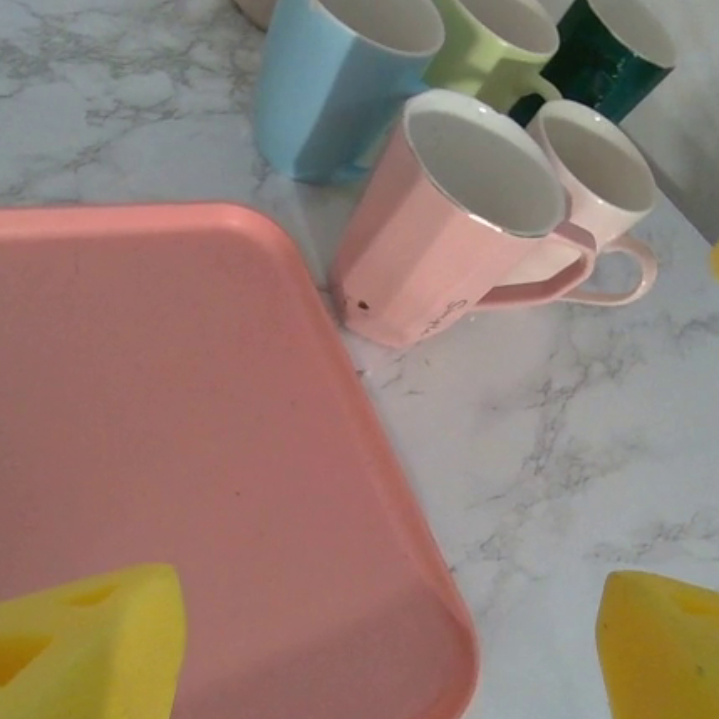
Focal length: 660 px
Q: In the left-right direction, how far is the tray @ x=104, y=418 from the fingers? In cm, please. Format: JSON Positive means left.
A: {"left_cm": 11.9}
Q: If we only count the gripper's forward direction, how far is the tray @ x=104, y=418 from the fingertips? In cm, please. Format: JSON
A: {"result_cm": 15.8}
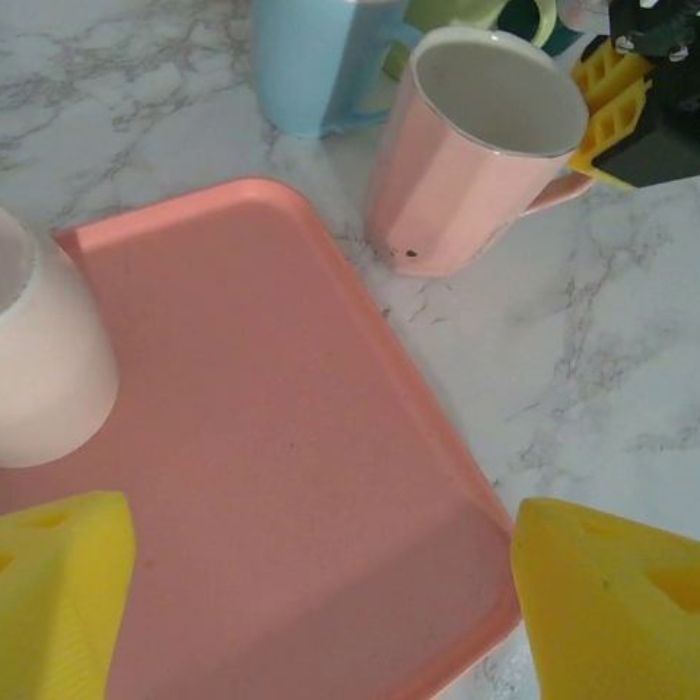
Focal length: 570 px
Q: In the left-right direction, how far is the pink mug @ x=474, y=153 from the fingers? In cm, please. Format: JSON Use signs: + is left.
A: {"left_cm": -6.0}
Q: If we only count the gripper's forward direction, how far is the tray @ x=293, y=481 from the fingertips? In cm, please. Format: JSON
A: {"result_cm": 13.5}
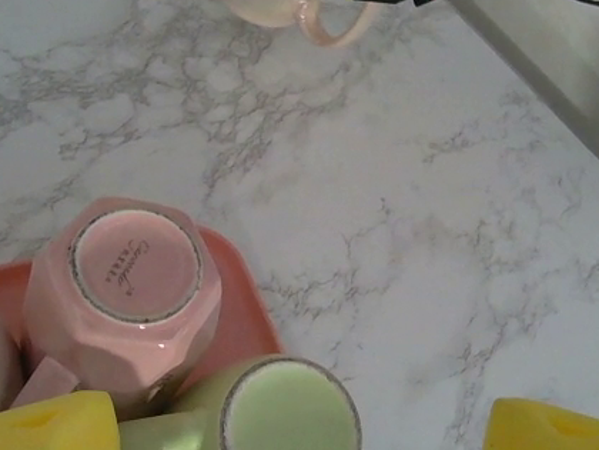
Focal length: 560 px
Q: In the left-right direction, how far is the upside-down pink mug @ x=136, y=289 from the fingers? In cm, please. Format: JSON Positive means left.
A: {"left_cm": 6.0}
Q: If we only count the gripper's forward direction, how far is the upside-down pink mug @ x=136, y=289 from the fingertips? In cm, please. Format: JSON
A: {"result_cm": 9.7}
